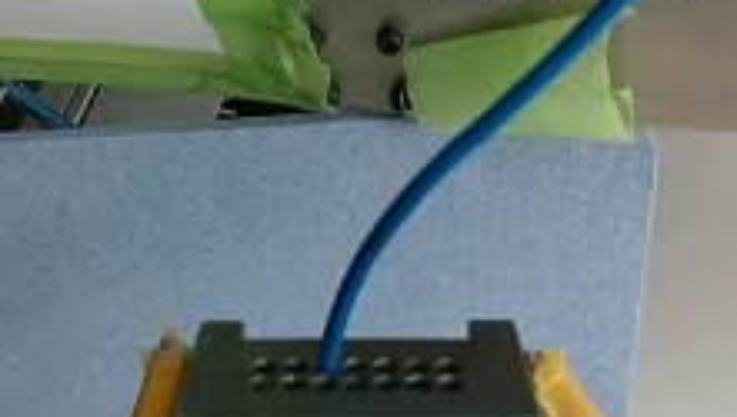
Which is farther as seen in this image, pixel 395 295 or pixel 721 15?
pixel 395 295

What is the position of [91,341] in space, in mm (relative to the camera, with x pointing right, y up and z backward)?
(-141, -68, -507)

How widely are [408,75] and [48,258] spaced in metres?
0.20

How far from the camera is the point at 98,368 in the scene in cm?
52.3

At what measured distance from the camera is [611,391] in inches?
20.57

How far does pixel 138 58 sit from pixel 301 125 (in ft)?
0.25

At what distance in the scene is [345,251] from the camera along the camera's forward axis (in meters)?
0.46

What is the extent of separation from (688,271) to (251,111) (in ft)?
1.47

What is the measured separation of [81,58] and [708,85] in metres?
0.25

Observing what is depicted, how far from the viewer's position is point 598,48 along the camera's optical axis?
1.111ft

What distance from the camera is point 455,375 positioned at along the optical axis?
0.12 metres

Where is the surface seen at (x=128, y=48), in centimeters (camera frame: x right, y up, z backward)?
(-10.0, 6.7, -41.9)

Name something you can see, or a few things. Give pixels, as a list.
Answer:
- blue cable (428, 175)

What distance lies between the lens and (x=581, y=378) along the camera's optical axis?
51.6cm

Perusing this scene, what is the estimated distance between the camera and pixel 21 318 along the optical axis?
1.627ft

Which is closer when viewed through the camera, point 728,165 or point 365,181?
point 365,181

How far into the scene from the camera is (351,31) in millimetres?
376

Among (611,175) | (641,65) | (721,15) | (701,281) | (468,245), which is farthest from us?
(701,281)
